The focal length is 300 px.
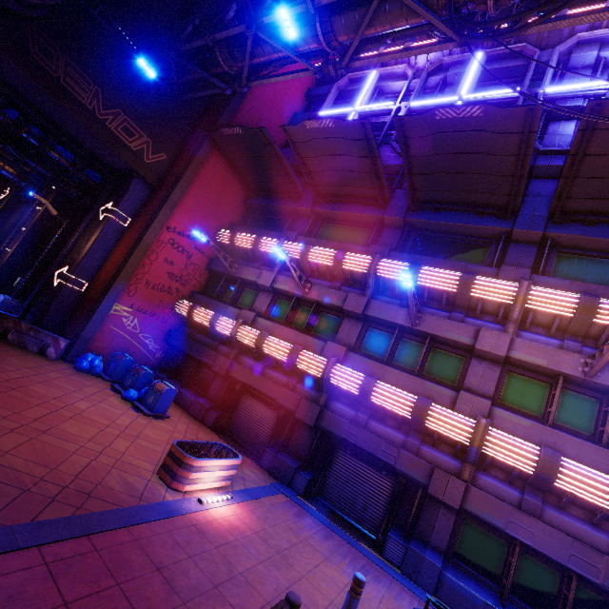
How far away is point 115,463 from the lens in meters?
7.23

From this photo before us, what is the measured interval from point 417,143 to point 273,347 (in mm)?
9446

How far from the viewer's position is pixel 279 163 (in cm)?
1525

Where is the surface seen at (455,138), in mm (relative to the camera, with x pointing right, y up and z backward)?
(4914, 5411, -9922)

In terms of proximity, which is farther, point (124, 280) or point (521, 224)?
point (124, 280)

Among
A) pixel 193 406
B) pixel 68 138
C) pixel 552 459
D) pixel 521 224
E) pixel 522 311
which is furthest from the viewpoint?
pixel 68 138

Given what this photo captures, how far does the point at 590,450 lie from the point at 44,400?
49.3 feet

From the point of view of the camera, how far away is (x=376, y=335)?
12.5 meters

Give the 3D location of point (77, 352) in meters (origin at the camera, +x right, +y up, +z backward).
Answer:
(-9.89, -2.09, -13.27)

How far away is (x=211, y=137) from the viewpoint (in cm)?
1566

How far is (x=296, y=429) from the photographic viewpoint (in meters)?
12.0

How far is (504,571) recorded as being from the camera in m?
8.16

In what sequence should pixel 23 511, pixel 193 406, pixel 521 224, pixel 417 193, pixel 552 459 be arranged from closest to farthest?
pixel 23 511, pixel 552 459, pixel 521 224, pixel 417 193, pixel 193 406

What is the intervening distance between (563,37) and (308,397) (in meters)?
19.7

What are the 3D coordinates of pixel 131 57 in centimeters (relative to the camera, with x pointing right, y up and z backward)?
(-798, 1142, -1408)

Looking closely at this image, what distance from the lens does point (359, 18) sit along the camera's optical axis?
937cm

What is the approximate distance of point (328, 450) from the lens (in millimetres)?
11195

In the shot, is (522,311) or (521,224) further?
(521,224)

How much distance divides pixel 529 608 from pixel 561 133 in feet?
52.7

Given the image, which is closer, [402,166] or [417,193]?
[417,193]

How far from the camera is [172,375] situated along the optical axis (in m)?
16.2

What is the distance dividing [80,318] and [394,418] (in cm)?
1440

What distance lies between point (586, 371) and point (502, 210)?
615 centimetres
